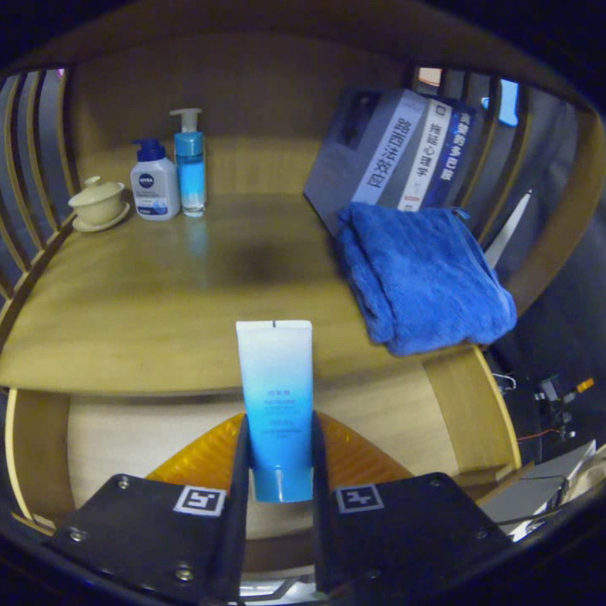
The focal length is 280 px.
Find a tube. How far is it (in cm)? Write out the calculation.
Position in the image: (275, 404)
Opposite edges: (245, 412), (312, 411)
Span in the image = √((312 − 245)² + (412 − 411)²) = 67 px
True span ≈ 3.3 cm
Distance from the camera = focal length × true span / span in the image = 280 × 3.3 / 67 = 13.8 cm
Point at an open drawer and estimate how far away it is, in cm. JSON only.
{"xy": [117, 429], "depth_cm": 25.8}
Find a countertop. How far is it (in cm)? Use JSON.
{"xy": [176, 286], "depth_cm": 26.0}
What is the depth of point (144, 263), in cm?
28.0
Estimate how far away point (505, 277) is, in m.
0.829
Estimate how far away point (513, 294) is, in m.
0.823
